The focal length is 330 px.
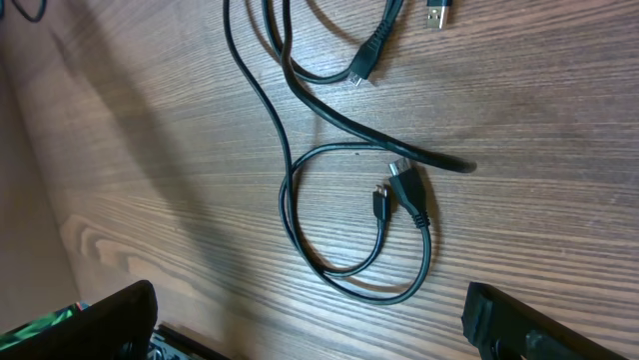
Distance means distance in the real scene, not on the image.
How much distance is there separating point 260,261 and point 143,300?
27.8cm

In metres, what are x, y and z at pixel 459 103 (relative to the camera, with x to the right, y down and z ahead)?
(0.091, -0.048, 0.206)

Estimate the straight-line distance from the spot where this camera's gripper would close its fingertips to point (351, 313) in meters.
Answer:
0.229

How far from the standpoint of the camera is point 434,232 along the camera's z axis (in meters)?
0.236

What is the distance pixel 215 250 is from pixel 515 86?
0.355m

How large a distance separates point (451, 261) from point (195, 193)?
0.980 feet

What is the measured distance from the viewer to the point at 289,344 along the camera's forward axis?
368 millimetres

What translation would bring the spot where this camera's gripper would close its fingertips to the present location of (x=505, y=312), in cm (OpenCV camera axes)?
(4.6, -0.3, -1.7)

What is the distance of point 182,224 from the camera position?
1.422 ft

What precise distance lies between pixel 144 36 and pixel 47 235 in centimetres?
63.8

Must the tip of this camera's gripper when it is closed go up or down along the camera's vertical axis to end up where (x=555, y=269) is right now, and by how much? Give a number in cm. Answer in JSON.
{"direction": "down", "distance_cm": 2.1}

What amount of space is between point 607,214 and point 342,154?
169 mm

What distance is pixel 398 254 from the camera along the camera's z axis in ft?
0.846

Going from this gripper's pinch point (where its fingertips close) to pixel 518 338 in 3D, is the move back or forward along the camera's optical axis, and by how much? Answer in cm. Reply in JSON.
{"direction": "back", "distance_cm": 2.2}

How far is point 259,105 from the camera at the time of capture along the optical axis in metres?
0.302

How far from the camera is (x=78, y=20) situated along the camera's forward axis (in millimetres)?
456

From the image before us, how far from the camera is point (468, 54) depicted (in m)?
0.196

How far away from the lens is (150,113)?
411 millimetres

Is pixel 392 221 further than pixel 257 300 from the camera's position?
No

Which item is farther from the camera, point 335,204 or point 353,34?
point 335,204

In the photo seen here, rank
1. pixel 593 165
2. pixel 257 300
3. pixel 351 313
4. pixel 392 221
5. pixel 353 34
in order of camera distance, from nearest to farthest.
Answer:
pixel 593 165 → pixel 353 34 → pixel 392 221 → pixel 351 313 → pixel 257 300

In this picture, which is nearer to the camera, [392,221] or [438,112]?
[438,112]

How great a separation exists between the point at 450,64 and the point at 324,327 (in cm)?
26.6

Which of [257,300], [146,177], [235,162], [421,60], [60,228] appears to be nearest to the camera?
[421,60]

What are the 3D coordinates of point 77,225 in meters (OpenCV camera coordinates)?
(-0.504, 0.098, 0.676)

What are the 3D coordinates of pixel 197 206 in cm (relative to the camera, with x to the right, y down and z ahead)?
(-14.8, 3.4, 40.2)

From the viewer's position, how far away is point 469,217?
8.66 inches
